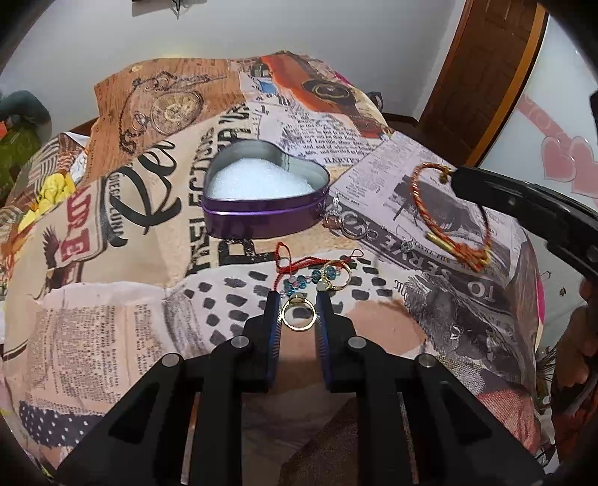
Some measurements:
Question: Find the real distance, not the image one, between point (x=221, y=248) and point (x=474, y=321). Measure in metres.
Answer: roughly 0.181 metres

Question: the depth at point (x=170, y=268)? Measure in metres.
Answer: roughly 0.151 metres

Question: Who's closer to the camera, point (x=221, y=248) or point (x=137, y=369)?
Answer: point (x=137, y=369)

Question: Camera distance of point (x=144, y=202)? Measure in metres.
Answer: roughly 0.195 metres

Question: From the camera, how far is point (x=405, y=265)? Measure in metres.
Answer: roughly 0.162 metres

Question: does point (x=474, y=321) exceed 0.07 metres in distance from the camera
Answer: yes

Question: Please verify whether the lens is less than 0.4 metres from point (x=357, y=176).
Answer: yes

